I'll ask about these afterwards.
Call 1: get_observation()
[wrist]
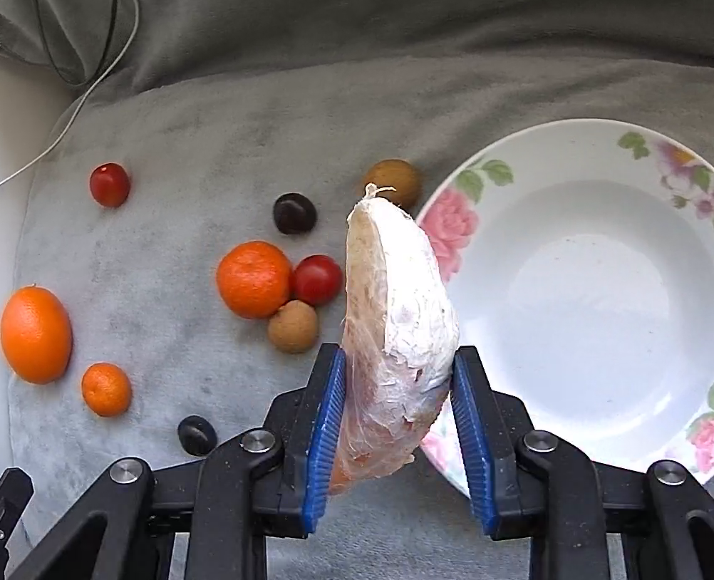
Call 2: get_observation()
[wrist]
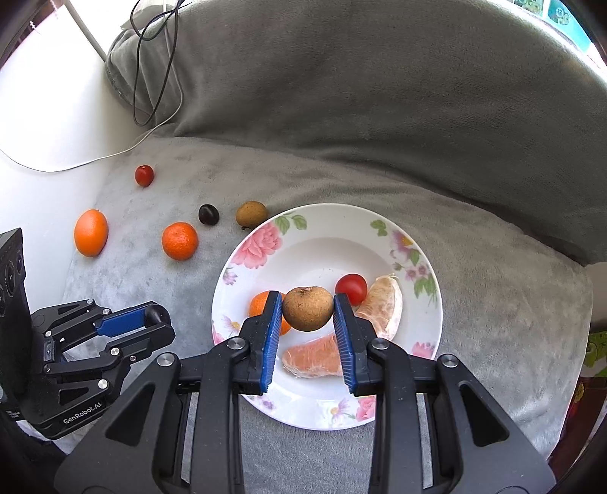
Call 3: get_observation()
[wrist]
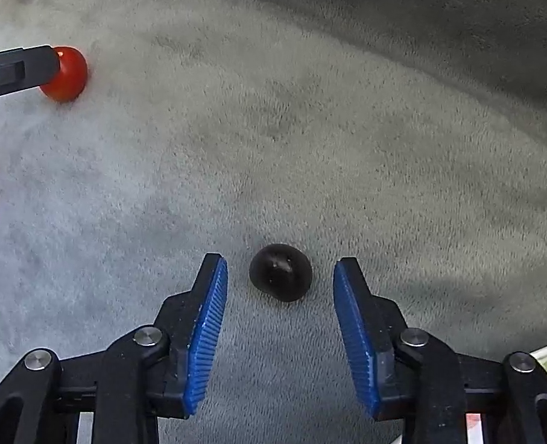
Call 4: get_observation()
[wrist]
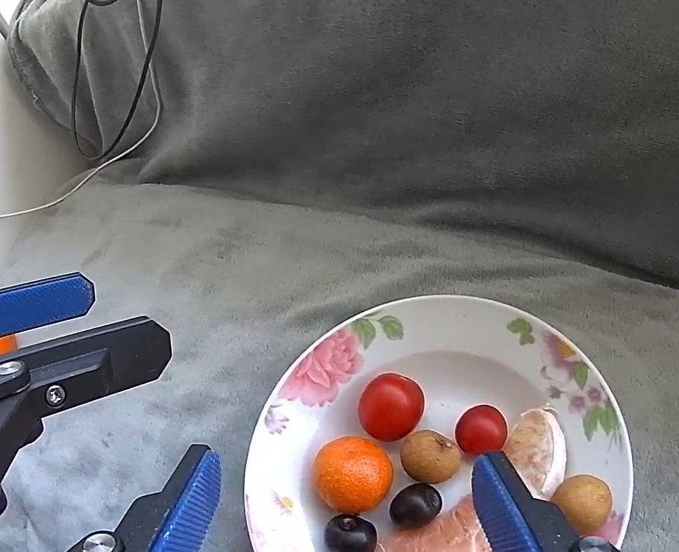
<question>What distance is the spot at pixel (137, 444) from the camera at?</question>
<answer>around 252 mm</answer>
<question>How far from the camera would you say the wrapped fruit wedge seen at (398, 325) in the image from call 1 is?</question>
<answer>around 105 mm</answer>
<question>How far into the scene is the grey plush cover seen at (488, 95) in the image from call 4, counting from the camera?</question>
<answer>around 213 mm</answer>
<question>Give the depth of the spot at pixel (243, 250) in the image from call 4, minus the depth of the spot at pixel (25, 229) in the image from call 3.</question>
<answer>131 mm</answer>
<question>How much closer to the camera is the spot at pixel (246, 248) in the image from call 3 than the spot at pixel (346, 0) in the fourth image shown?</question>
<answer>47 mm</answer>
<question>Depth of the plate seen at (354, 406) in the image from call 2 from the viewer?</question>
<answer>around 137 mm</answer>
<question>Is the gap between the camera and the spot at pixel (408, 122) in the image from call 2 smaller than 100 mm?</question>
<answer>no</answer>
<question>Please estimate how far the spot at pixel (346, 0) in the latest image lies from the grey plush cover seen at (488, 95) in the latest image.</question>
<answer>around 87 mm</answer>
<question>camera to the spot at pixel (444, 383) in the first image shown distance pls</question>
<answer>around 111 mm</answer>
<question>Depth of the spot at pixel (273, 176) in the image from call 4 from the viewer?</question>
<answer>around 361 mm</answer>
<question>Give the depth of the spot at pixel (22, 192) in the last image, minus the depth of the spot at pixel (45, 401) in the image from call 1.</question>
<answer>106 mm</answer>
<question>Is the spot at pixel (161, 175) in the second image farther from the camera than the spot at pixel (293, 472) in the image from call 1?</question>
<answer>yes</answer>
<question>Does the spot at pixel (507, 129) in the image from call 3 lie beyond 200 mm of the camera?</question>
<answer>no</answer>
